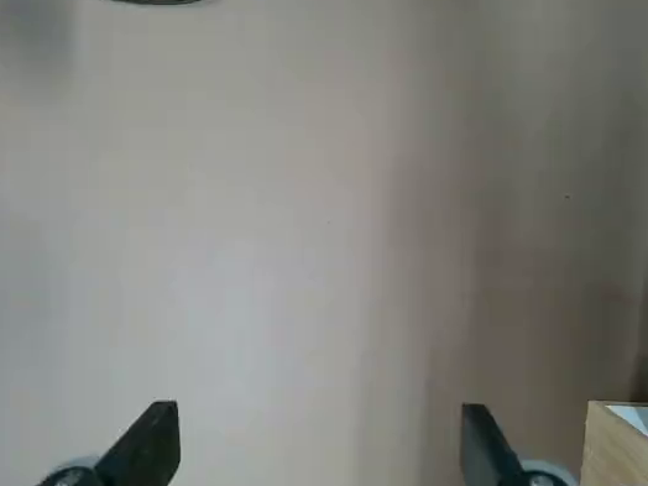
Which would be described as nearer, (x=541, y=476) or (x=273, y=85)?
(x=541, y=476)

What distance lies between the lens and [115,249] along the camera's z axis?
60.5 cm

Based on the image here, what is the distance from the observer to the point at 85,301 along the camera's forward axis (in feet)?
2.00

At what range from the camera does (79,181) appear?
60.1cm

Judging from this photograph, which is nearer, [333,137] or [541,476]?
[541,476]

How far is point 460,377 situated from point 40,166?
0.58 m

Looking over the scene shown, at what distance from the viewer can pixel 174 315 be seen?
0.61 meters

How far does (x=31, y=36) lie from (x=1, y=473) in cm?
54.7

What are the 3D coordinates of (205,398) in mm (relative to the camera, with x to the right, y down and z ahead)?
(-150, 199, 613)

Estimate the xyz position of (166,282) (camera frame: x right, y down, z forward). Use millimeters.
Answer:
(-196, 49, 606)

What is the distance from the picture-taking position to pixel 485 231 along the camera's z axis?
1.934 feet

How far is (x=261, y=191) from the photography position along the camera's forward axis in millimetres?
595

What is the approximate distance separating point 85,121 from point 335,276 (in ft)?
1.17

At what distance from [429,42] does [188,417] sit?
0.56 metres

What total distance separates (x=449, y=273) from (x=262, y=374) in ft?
0.88

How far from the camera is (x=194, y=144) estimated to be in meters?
0.59

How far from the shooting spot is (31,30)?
23.31 inches

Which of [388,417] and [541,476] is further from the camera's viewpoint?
[388,417]

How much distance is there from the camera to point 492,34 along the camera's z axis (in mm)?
575

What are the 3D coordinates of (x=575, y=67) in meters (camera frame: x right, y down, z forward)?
(0.308, -0.215, 0.573)

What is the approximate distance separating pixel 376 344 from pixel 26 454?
1.544 ft
